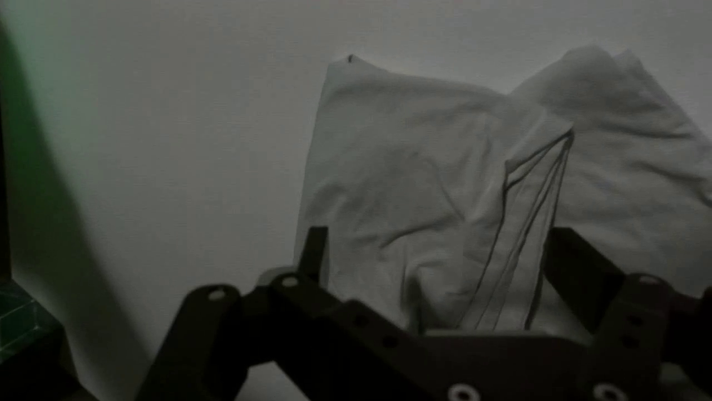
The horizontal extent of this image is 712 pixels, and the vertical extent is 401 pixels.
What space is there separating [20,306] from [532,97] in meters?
0.67

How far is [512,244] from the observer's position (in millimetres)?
245

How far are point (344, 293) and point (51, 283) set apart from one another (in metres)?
0.44

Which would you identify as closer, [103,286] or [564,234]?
[564,234]

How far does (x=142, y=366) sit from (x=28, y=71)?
1.172ft

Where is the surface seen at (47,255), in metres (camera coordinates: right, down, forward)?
(-0.384, 0.066, 0.503)

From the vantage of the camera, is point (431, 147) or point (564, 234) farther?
point (431, 147)

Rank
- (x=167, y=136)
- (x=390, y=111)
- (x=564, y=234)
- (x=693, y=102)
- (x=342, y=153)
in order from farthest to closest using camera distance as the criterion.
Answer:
1. (x=167, y=136)
2. (x=342, y=153)
3. (x=390, y=111)
4. (x=693, y=102)
5. (x=564, y=234)

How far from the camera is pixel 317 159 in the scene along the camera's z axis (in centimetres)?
28.8

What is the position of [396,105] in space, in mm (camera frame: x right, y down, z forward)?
(23, -58, 247)

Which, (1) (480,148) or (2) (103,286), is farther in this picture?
(2) (103,286)

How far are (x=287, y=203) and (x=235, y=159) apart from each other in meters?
0.05

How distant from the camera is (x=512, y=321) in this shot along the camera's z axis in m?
0.26

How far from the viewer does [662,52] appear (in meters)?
0.19

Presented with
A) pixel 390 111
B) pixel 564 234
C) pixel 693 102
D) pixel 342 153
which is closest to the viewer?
pixel 564 234

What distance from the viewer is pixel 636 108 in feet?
0.66

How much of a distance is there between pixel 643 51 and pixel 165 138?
33.3cm

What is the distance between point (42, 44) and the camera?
0.36 metres

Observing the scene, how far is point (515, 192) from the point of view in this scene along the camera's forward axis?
0.775 ft

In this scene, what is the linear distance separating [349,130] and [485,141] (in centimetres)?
8.7

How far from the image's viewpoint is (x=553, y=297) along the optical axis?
0.818 ft

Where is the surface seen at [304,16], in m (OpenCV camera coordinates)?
(-0.034, -0.115, 0.253)

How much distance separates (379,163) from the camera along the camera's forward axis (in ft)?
0.89
